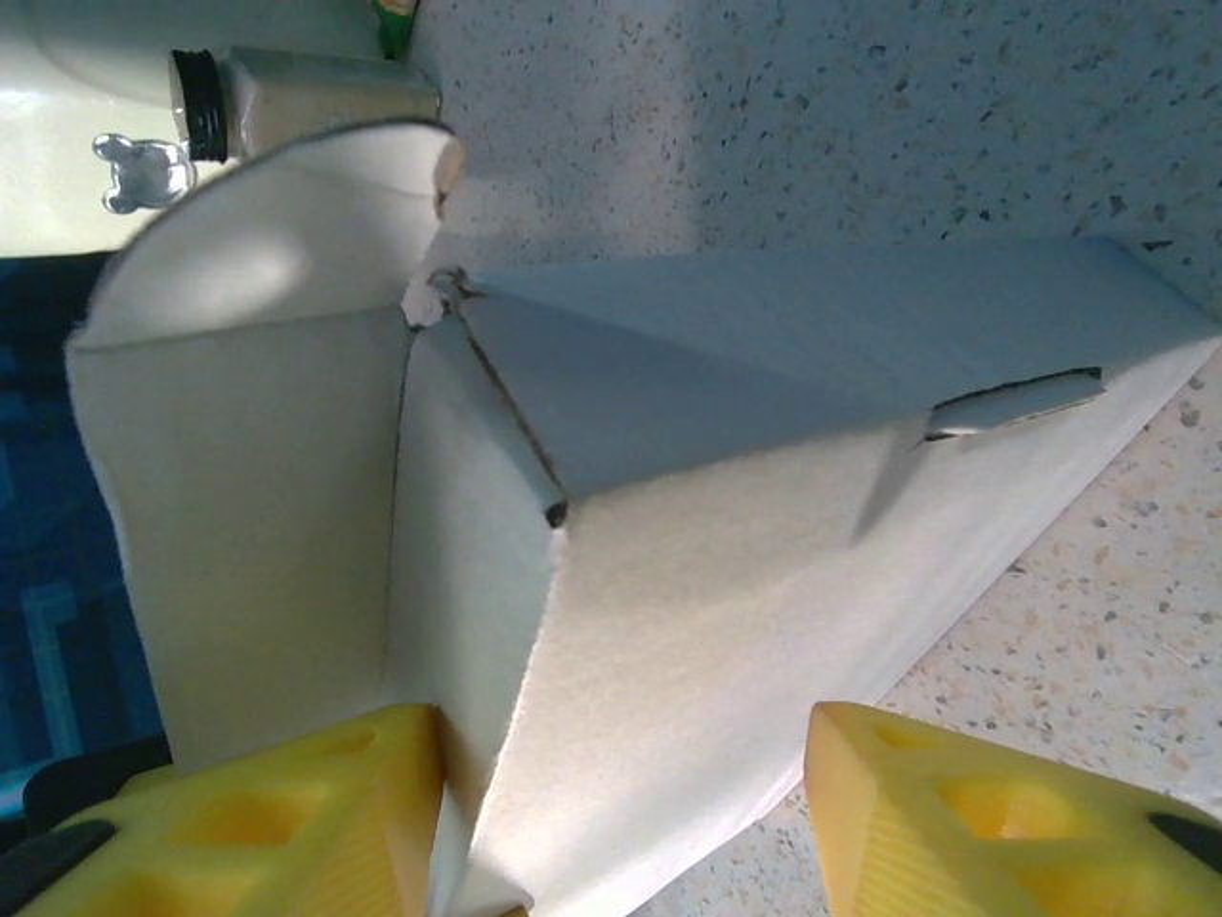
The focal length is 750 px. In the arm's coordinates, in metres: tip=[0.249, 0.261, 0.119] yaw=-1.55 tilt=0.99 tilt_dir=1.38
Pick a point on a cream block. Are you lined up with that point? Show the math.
Cream block: at (77, 115)
Going straight down, the gripper lands at: (625, 743)
Error right in the image ≈ -0.344 m
Error up in the image ≈ 0.118 m
Image right, in the arm's axes = (cos(yaw), sin(yaw)) = (cos(-1.55), sin(-1.55)) = (0.021, -1.000)
Image up, in the arm's axes = (-sin(yaw), cos(yaw)) = (1.000, 0.021)
Move = error right × image right + error up × image up = -0.344 × (0.021, -1.000) + 0.118 × (1.000, 0.021) = (0.111, 0.346) m
New position = tip + move = (0.249, 0.261) + (0.111, 0.346) = (0.360, 0.607) m
Length of the move = √(0.111² + 0.346²) = 0.363 m
Lined up (within 0.02 m)? 0.363 ≥ 0.02, so no
